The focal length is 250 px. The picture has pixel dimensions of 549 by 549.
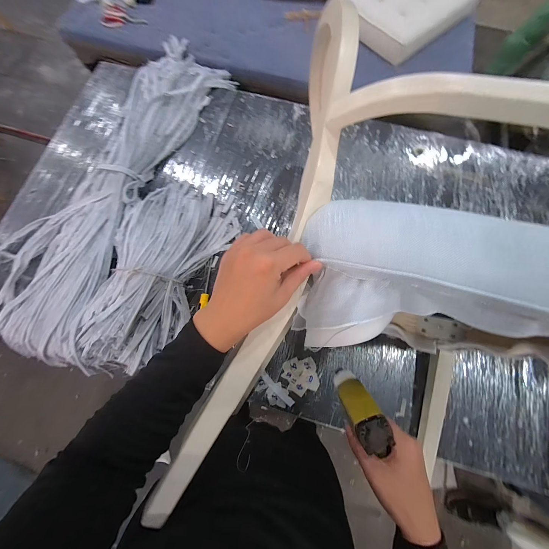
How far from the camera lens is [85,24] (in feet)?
3.72

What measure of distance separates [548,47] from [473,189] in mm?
1668

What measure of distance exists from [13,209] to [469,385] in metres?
1.59

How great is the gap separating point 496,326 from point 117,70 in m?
1.54

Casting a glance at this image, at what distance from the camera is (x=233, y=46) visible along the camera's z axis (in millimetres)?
1145

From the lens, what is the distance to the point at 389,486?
32.8 cm

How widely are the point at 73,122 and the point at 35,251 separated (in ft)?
1.87

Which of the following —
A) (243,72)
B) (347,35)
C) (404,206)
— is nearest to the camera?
(404,206)

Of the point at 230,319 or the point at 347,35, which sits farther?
the point at 347,35

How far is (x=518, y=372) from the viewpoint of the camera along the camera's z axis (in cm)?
75.9

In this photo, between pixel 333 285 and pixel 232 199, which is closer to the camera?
pixel 333 285

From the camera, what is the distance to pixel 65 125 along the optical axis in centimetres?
97.3

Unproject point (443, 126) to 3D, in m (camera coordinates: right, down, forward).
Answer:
(0.767, -0.673, 1.147)

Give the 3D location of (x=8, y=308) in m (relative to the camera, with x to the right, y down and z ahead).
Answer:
(-0.810, 0.102, 0.741)

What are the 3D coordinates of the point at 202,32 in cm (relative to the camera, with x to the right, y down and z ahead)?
(-34.0, -114.0, 115.7)

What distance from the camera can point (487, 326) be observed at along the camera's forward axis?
11.64 inches

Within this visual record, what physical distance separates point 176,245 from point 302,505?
64.6 cm

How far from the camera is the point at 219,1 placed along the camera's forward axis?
121.2 cm

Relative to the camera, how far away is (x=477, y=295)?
0.903 feet

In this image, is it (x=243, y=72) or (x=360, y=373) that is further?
(x=243, y=72)

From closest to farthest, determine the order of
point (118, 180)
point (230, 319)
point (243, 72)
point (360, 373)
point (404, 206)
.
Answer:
point (230, 319) < point (404, 206) < point (360, 373) < point (118, 180) < point (243, 72)

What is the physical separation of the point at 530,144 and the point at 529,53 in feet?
2.63

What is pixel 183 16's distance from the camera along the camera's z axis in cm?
118.7
